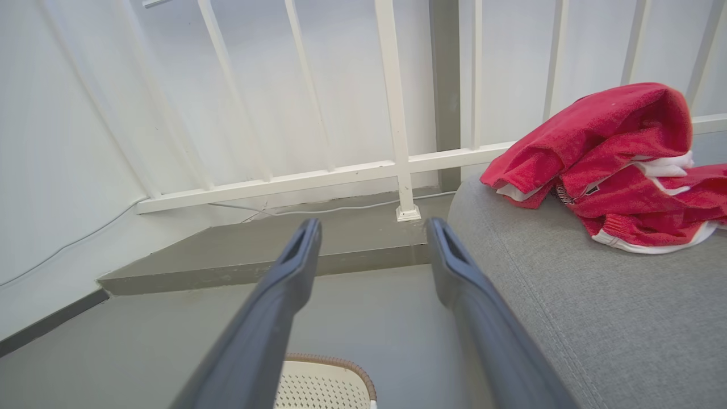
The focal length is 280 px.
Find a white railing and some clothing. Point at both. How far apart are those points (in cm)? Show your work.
White railing: pixel (478, 154), depth: about 75.7 cm
Clothing: pixel (606, 152), depth: about 25.8 cm
Difference across the image: about 11.9 cm
Depth difference = 75.7 - 25.8 = 49.9 cm
Distance = sqrt(difference across the image^2 + depth difference^2) = sqrt(11.9^2 + 49.9^2) = 51.3 cm
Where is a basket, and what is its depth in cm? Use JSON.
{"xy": [326, 382], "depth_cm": 45.5}
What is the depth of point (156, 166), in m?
0.873
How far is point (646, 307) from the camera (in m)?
0.215
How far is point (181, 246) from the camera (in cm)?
94.9
